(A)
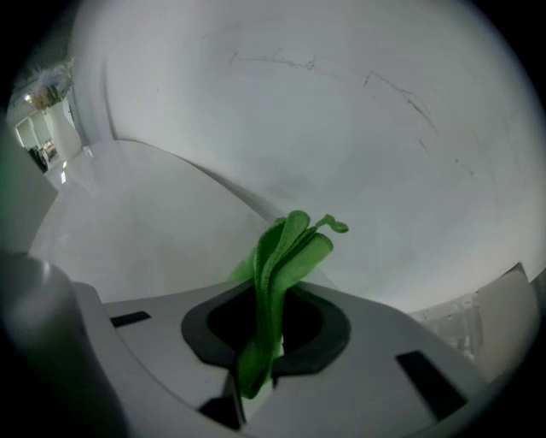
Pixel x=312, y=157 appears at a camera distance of 5.1 inches.
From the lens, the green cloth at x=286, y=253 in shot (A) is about 3.8 inches away.
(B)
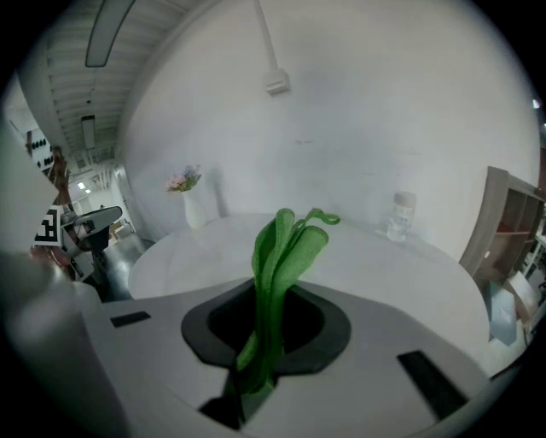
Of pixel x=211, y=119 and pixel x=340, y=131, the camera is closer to pixel x=340, y=131.
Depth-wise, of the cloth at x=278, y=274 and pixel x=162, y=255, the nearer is the cloth at x=278, y=274.
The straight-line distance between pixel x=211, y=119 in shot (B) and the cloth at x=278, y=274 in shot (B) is 31.7 inches.
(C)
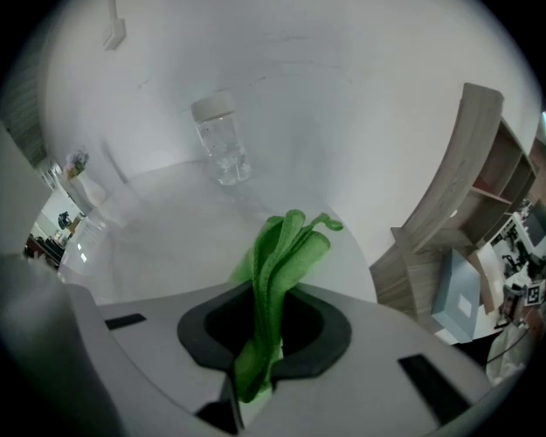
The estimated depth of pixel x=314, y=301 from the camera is 2.7 inches.
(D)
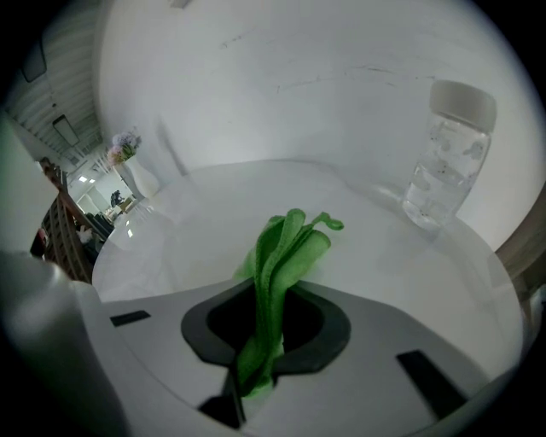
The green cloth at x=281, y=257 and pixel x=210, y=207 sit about 8.2 inches from each other.
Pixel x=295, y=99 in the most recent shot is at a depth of 8.1 inches.
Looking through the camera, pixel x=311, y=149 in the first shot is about 4.9 inches away.
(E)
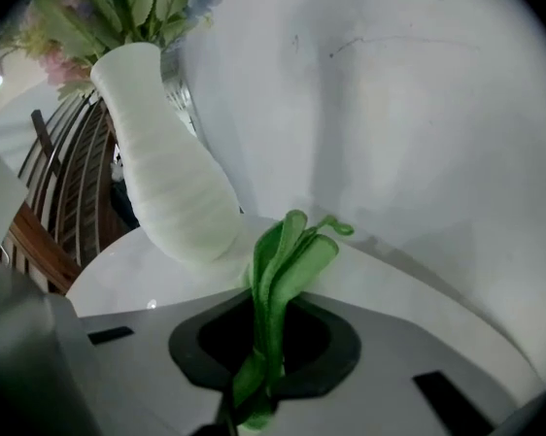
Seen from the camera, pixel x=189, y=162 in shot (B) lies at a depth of 30.1 inches.
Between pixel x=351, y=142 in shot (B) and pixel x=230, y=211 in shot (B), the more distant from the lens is pixel x=230, y=211 in shot (B).
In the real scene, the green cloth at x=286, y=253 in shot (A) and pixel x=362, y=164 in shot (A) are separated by 4.6 inches, point to point.
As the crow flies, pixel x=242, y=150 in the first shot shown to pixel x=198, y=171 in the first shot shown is 3.4 inches.
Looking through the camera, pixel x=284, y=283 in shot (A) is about 3.5 inches away.
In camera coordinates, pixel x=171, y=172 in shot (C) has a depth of 14.0 inches.
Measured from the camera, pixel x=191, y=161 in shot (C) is 15.0 inches away.
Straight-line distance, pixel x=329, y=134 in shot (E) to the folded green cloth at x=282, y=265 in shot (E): 6.8 inches.
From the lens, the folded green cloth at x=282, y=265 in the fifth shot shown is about 3.8 inches away.
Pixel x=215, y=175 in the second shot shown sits 28.0 inches from the camera.
